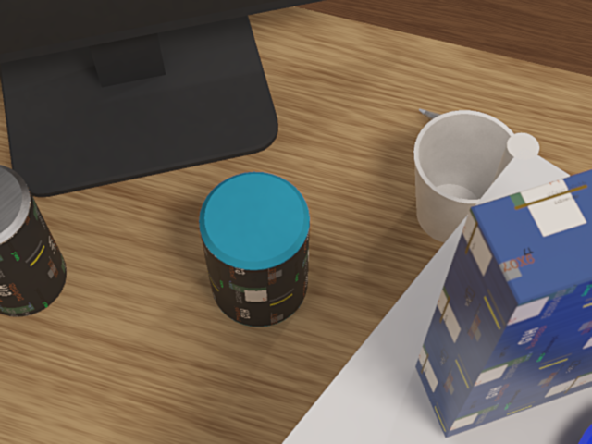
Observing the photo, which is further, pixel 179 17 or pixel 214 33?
pixel 214 33

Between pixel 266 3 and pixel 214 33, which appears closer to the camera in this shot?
pixel 266 3

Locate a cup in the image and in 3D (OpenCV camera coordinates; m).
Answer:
(455, 167), at (0.126, -0.043, 0.742)

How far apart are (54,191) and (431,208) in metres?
0.299

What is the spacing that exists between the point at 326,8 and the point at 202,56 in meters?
1.071

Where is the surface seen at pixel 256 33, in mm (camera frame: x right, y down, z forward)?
(-35, -167, 835)

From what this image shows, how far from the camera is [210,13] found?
732 millimetres

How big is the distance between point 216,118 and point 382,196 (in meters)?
0.152

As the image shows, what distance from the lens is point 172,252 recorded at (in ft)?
2.408

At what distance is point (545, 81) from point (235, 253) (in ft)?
1.157

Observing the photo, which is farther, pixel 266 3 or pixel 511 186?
pixel 266 3

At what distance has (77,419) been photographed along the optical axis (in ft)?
2.206

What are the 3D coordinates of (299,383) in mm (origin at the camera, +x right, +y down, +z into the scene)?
(2, 118, 685)

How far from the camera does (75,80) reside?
0.799 meters

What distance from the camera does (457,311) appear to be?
0.366 meters

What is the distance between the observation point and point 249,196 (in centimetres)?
63.2

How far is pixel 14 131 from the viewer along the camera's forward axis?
77.4 cm

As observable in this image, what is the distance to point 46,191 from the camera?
0.749 m
